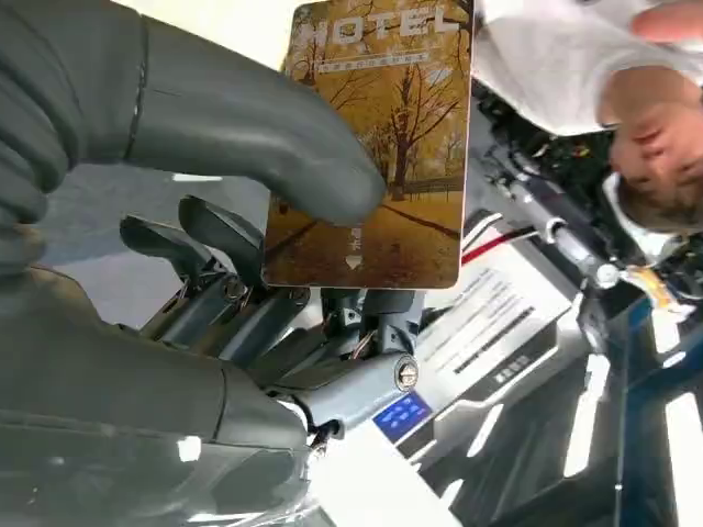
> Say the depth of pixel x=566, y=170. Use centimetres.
~192.3 centimetres
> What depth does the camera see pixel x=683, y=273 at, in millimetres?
~1849 millimetres
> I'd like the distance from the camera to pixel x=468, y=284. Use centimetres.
~660.3 centimetres
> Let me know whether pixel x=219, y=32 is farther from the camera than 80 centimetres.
No
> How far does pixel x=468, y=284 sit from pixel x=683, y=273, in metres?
~4.770 metres
